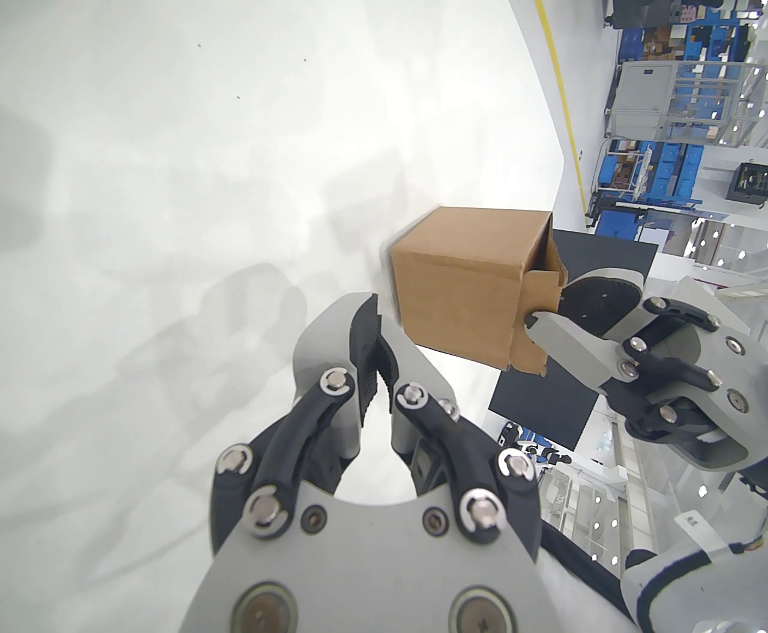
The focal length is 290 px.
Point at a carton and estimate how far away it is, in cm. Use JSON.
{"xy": [462, 289], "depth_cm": 17.4}
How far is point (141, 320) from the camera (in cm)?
10.1
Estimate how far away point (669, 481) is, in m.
4.704
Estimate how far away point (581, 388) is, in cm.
97.2
